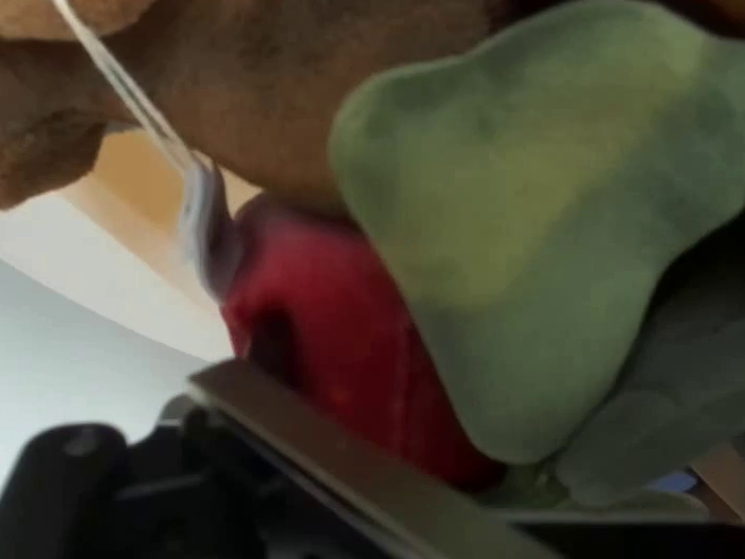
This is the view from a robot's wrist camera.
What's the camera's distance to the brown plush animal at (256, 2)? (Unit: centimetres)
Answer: 12.3 cm.
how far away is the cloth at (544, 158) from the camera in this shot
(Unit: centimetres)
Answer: 10.4 cm.
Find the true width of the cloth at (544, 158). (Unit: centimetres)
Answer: 4.7 cm.
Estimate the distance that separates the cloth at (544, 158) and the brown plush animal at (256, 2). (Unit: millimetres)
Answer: 53 mm.
